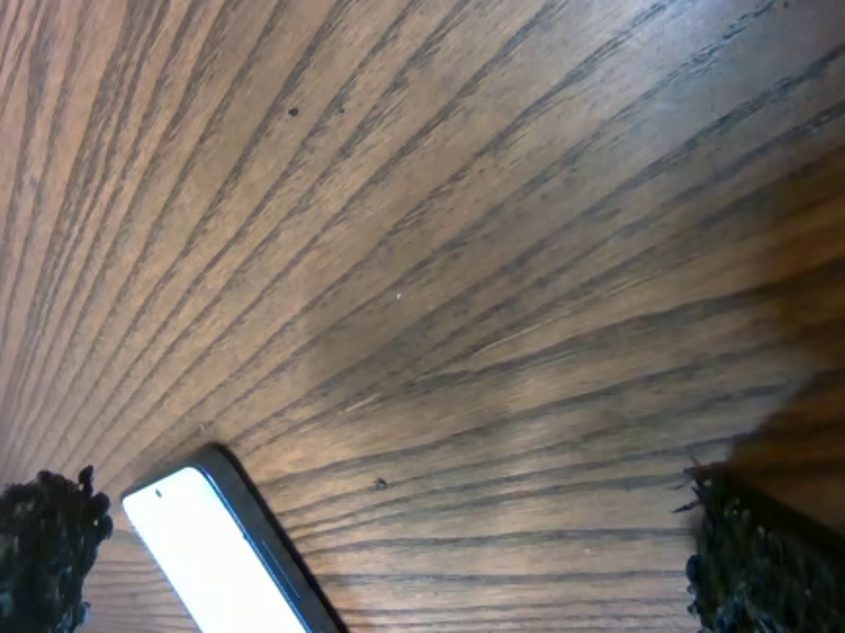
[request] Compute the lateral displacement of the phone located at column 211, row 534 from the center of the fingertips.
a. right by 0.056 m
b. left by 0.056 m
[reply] b. left by 0.056 m
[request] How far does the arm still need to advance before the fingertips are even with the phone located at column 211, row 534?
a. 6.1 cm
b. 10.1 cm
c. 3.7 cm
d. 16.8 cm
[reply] a. 6.1 cm
